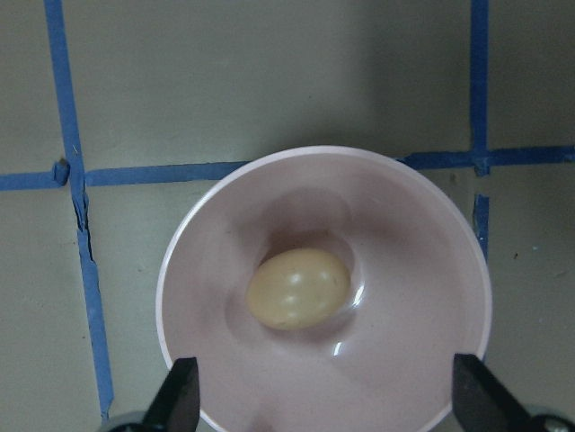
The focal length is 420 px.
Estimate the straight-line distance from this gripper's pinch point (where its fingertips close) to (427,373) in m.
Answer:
0.082

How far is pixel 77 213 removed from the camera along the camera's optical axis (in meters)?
0.248

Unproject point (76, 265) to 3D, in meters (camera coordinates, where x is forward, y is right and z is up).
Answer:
(0.254, -0.130, -0.029)

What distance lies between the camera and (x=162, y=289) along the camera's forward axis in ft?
0.646

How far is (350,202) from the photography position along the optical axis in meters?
0.231

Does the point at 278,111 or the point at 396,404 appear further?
the point at 278,111

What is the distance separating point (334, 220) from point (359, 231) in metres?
0.016

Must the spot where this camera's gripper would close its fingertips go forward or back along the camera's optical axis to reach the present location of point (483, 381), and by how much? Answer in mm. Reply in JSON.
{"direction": "back", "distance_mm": 36}

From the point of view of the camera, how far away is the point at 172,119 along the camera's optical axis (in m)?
0.239

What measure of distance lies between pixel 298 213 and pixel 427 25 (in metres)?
0.126

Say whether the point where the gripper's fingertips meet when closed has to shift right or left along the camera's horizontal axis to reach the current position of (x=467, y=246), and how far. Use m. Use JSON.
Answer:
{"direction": "right", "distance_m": 0.067}

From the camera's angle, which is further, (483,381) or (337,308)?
(337,308)

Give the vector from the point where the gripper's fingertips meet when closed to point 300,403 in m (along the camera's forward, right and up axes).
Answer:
(0.066, -0.007, -0.044)

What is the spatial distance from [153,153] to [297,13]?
113 millimetres

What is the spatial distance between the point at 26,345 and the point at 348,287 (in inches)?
8.08

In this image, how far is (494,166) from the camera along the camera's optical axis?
0.797 feet

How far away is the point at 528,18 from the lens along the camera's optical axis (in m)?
0.230

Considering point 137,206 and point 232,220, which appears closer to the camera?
point 232,220

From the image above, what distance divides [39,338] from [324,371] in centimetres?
18.0

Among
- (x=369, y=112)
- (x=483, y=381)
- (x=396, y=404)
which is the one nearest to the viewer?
(x=483, y=381)

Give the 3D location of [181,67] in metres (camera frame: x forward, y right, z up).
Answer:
(0.234, -0.061, 0.085)

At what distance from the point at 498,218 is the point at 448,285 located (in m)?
0.067

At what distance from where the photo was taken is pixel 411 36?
23.1cm

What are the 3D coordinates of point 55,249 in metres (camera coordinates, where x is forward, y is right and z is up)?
(0.252, -0.142, -0.019)

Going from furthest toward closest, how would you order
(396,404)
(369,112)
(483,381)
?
(369,112)
(396,404)
(483,381)

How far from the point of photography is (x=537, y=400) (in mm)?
267

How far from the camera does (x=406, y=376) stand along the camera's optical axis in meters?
0.221
